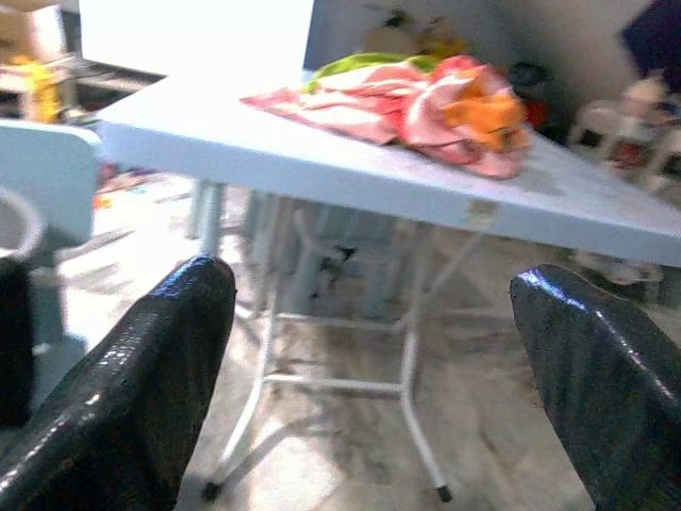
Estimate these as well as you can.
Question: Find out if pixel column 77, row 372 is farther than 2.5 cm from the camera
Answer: Yes.

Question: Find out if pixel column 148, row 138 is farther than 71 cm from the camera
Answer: No.

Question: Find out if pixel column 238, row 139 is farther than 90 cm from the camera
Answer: No.

